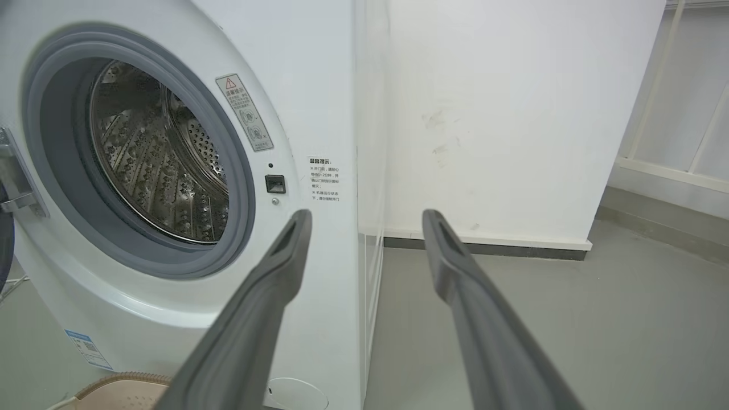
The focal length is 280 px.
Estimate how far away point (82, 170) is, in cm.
41.9
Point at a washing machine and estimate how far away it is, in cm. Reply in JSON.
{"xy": [193, 110], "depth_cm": 29.5}
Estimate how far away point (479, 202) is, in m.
0.899
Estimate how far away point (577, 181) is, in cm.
82.3
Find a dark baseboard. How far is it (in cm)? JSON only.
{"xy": [393, 242], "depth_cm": 101.5}
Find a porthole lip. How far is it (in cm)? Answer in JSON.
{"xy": [94, 40], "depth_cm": 28.1}
